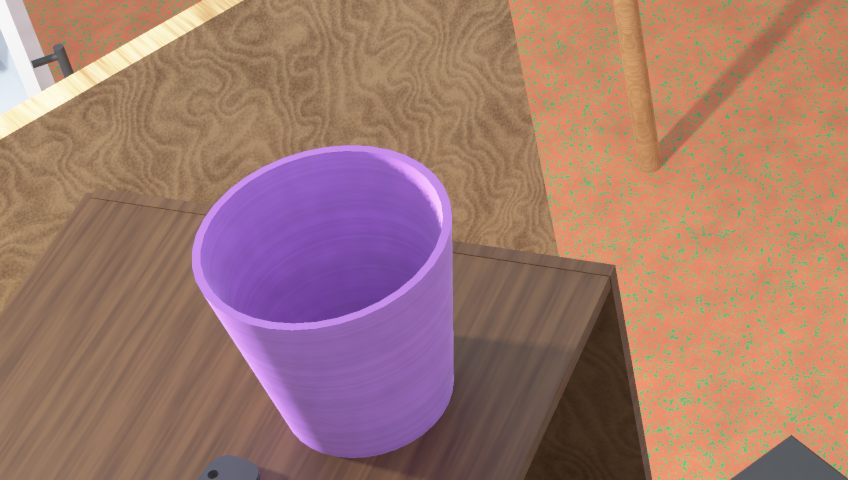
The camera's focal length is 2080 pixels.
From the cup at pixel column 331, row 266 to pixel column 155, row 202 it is 0.12 metres.
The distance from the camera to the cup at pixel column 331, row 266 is 0.74 metres.
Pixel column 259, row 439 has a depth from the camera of 0.73 metres.
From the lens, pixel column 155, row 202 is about 0.83 metres away.
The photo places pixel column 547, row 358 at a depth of 0.73 metres.
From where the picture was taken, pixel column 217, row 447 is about 0.73 metres away.
